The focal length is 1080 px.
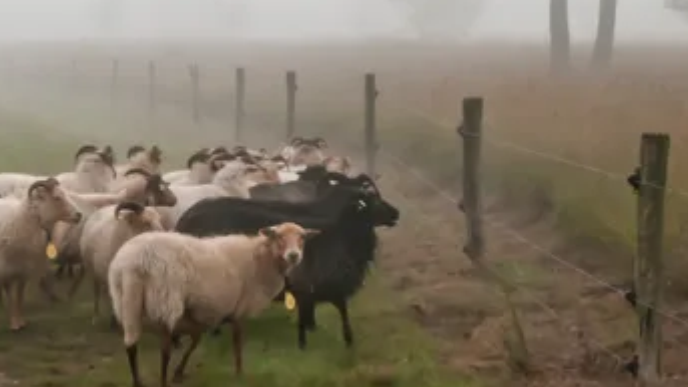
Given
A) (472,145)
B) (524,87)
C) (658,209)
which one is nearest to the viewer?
(658,209)

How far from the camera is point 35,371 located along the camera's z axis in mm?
8387

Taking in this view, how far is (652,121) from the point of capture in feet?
48.0

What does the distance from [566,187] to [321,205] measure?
356 centimetres

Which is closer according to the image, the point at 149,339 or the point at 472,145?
the point at 149,339

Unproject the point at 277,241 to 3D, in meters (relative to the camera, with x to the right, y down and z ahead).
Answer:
(-0.53, 0.38, 8.56)

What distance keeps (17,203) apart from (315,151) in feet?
17.8

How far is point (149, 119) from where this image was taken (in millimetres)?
30161

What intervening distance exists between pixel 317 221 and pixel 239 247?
1.51 metres

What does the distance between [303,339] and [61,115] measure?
80.2ft

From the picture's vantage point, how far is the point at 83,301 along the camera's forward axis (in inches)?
425

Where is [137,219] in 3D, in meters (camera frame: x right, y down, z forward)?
(-1.83, 0.23, 9.50)

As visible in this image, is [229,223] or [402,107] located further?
[402,107]

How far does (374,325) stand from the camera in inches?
387

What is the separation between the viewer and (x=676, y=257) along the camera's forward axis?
930 cm

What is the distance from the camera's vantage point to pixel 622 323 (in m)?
9.07

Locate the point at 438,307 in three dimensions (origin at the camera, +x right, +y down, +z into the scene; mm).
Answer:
(879, 1068, 10327)

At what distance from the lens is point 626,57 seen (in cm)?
3687

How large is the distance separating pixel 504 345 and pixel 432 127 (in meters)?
10.5

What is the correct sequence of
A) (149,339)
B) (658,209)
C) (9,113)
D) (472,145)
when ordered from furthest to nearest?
(9,113) > (472,145) > (149,339) > (658,209)

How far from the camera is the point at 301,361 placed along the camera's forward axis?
8.75 metres

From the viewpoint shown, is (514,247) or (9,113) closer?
(514,247)

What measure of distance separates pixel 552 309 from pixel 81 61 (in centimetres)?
5090
